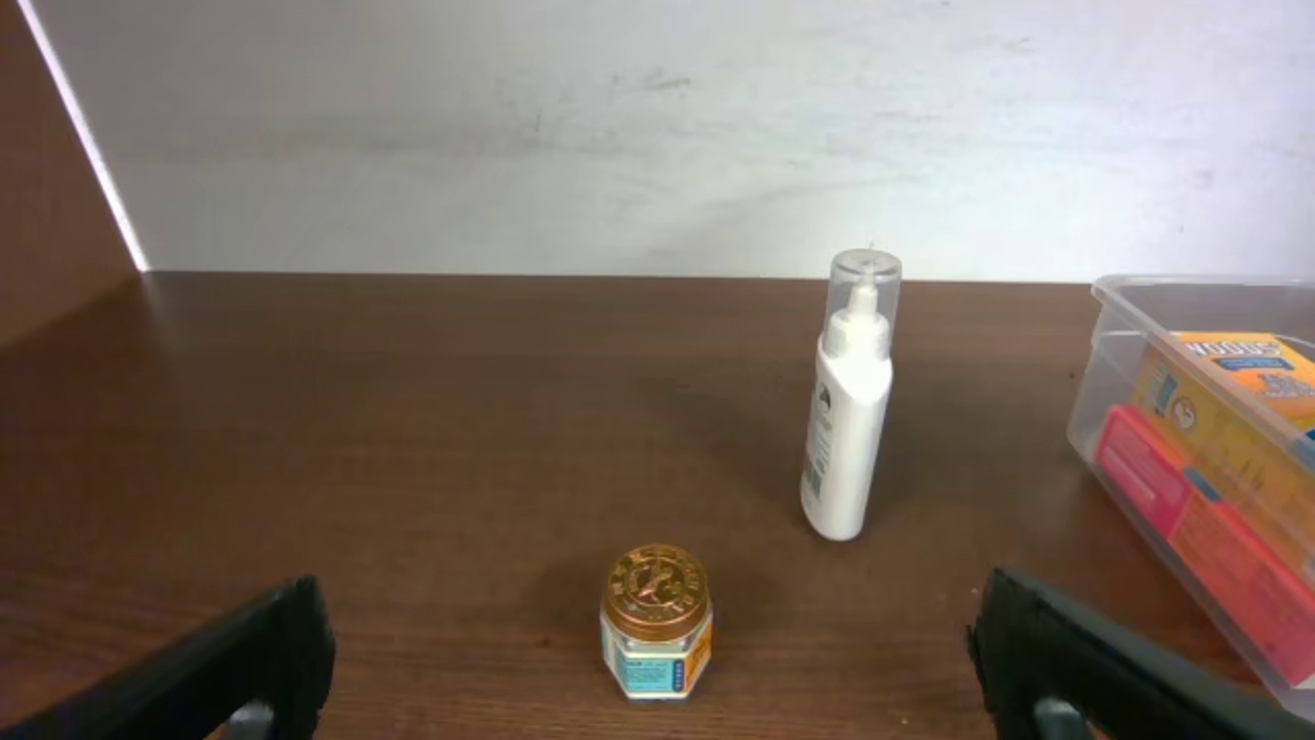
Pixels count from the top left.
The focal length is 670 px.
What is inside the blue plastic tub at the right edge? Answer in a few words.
The tub is clear; it holds colourful boxes.
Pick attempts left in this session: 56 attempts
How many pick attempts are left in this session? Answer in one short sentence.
There are 56 attempts left.
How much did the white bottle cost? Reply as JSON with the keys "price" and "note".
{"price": null, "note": "The photo can't show what the bottle cost."}
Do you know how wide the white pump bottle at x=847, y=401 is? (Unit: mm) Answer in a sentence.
The white pump bottle at x=847, y=401 is approximately 34 millimetres in width.
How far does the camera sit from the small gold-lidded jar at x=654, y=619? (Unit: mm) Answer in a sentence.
The camera sees the small gold-lidded jar at x=654, y=619 at a depth of 246 millimetres.
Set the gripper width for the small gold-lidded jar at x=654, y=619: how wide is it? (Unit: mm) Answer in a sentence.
To fit around the small gold-lidded jar at x=654, y=619, the fingers should spread 42 millimetres.
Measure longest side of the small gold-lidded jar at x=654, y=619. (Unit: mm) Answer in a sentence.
Lengthwise, the small gold-lidded jar at x=654, y=619 comes in at around 60 millimetres.
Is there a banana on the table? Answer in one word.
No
